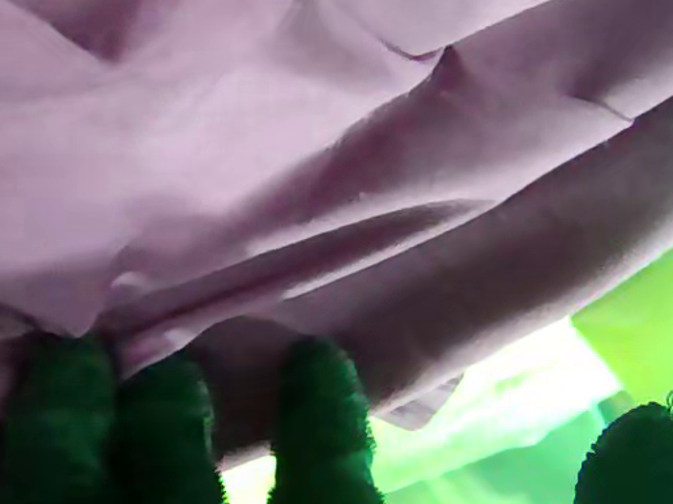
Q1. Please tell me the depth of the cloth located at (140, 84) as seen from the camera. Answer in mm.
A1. 85 mm.

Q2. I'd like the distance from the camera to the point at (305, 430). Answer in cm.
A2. 12.0 cm.

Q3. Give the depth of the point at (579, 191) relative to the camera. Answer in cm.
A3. 17.5 cm.

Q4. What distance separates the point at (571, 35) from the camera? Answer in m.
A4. 0.136 m.

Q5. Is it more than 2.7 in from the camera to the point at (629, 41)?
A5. Yes.

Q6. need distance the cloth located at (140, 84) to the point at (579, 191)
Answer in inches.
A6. 4.6 in.

